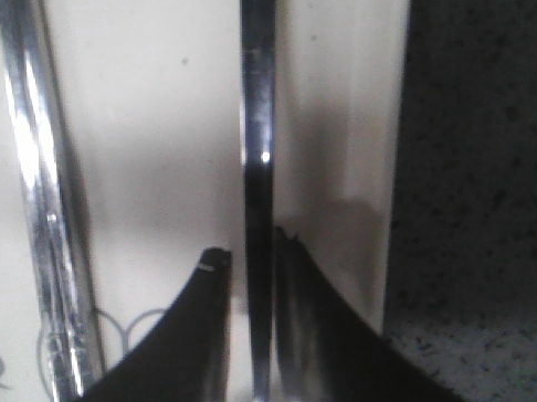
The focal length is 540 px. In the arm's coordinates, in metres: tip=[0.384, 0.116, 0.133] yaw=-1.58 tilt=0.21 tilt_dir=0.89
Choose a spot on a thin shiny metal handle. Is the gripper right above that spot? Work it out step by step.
Thin shiny metal handle: at (70, 345)
Where the gripper would land: (266, 265)
Offset right in the image ~ -0.053 m
Offset up in the image ~ -0.027 m
Image right, in the arm's axes = (cos(yaw), sin(yaw)) = (cos(-1.58), sin(-1.58)) = (-0.009, -1.000)
Image up, in the arm's axes = (-sin(yaw), cos(yaw)) = (1.000, -0.009)
Move = offset right * image right + offset up * image up = -0.053 * (-0.009, -1.000) + (-0.027) * (1.000, -0.009) = (-0.027, 0.053) m
Target = tip + move = (0.384, 0.116) + (-0.027, 0.053) = (0.357, 0.169) m
Distance to move = sqrt((-0.027)**2 + 0.053**2) = 0.059 m
Lined up (within 0.02 m)? 0.059 >= 0.02, so no
